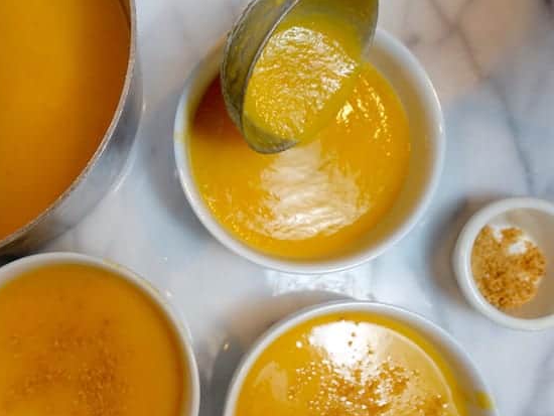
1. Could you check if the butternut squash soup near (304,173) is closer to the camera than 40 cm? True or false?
False
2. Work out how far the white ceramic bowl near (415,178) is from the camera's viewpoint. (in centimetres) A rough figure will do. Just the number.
56
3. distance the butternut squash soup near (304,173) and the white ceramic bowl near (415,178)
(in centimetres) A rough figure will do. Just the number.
5
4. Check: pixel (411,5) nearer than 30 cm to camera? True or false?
False
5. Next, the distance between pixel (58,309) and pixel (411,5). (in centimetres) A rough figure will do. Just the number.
23
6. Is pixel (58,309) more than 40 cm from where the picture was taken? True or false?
True
